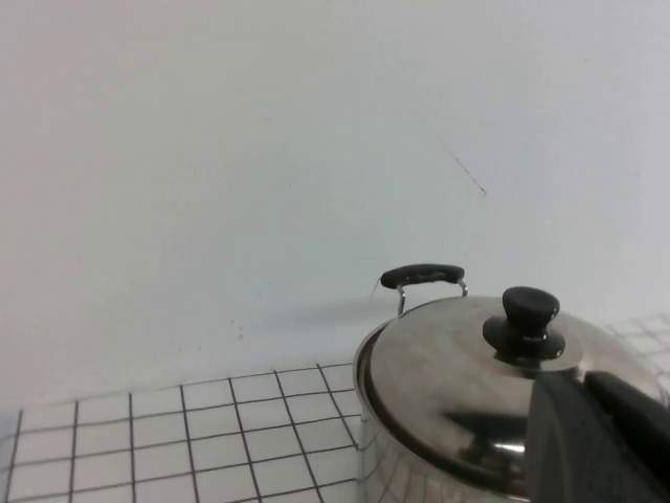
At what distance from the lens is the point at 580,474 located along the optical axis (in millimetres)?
78

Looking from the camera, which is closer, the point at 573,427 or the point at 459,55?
the point at 573,427

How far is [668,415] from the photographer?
0.094m

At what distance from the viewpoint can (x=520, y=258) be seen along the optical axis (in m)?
0.731

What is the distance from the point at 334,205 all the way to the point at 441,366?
24.1cm

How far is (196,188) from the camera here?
0.563m

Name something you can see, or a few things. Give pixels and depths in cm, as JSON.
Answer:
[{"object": "lid", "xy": [450, 378], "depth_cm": 41.4}]

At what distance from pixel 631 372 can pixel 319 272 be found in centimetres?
30.2

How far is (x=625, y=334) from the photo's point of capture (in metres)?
0.805

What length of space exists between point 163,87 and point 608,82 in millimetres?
453

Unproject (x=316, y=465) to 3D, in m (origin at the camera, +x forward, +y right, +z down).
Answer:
(0.554, -0.012, 0.180)

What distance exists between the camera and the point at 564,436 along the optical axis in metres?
0.088

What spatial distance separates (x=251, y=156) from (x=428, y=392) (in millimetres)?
274

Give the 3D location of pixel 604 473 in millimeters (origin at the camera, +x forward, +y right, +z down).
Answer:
(78, 34, 26)

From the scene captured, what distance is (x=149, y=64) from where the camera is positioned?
1.656ft

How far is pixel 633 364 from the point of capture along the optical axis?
1.537 ft

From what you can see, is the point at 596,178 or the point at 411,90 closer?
the point at 411,90

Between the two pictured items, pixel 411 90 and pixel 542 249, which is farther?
pixel 542 249
